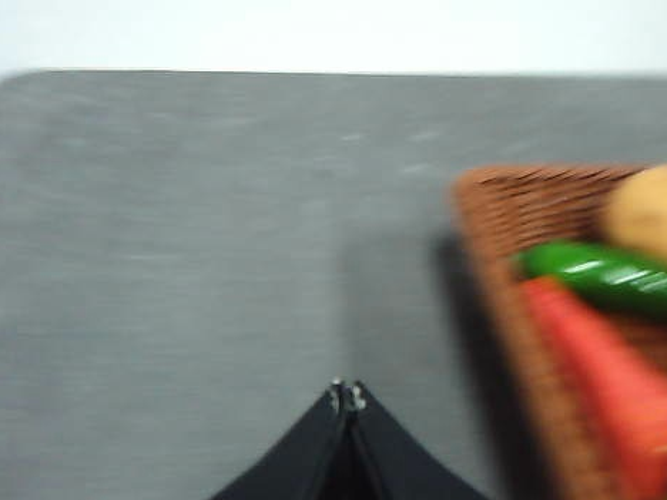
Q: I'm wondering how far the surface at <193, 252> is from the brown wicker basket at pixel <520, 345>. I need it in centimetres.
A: 22.6 cm
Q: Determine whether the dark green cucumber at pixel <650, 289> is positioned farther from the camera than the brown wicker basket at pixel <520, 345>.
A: Yes
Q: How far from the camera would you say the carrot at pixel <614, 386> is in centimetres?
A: 25.1 cm
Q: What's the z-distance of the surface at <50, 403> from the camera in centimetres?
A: 29.0 cm
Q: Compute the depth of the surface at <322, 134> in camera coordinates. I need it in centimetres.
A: 58.2 cm
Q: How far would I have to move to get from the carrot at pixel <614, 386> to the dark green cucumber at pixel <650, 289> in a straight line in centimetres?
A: 9.1 cm
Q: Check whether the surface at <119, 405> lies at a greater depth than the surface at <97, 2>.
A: No
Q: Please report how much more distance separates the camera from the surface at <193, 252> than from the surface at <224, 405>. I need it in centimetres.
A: 11.2 cm
